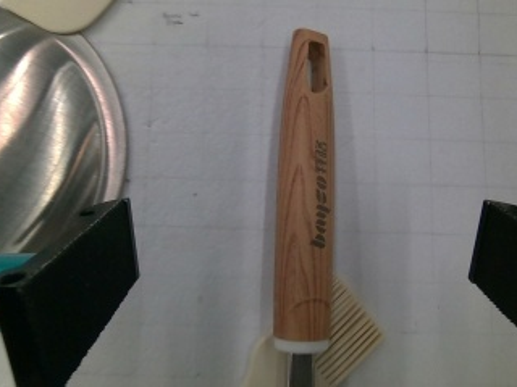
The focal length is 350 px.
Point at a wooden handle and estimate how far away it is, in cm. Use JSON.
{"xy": [304, 224], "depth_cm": 12.1}
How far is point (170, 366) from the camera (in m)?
0.137
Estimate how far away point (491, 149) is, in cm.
14.7
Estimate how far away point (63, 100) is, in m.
0.143
